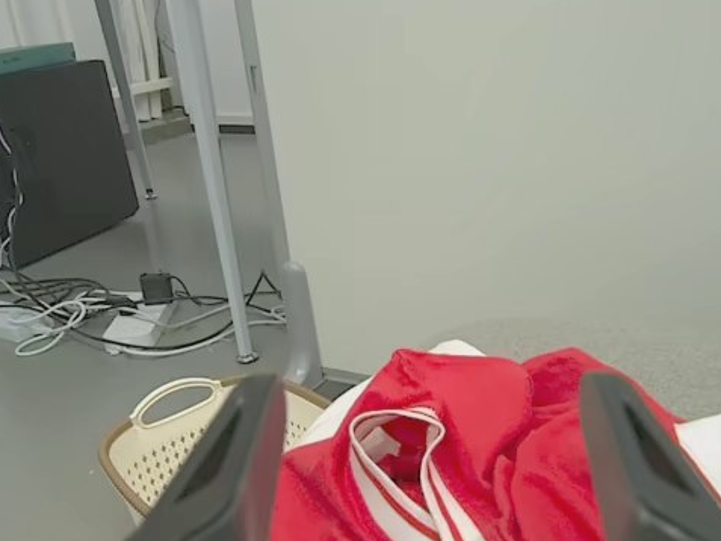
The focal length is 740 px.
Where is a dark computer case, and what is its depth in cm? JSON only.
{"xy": [50, 102], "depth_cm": 176.8}
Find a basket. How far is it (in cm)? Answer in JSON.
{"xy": [144, 449], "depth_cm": 84.6}
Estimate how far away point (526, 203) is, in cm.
84.1
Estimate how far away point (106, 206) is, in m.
1.988
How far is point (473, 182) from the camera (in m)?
0.857
